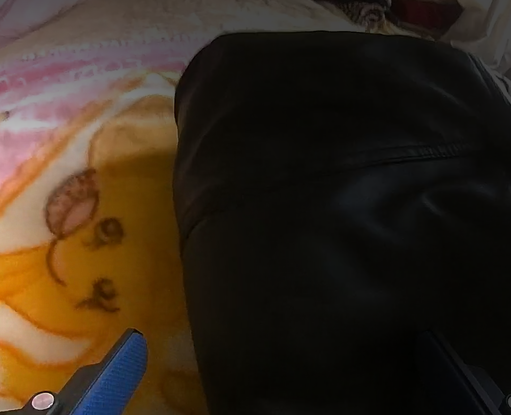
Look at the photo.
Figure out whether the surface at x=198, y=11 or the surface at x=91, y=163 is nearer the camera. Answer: the surface at x=91, y=163
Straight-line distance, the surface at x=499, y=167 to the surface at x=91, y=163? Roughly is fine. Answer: 300 millimetres
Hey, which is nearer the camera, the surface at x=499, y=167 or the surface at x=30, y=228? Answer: the surface at x=499, y=167
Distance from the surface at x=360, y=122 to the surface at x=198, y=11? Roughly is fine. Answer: 831 millimetres
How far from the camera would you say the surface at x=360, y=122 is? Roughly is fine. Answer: 137 millimetres
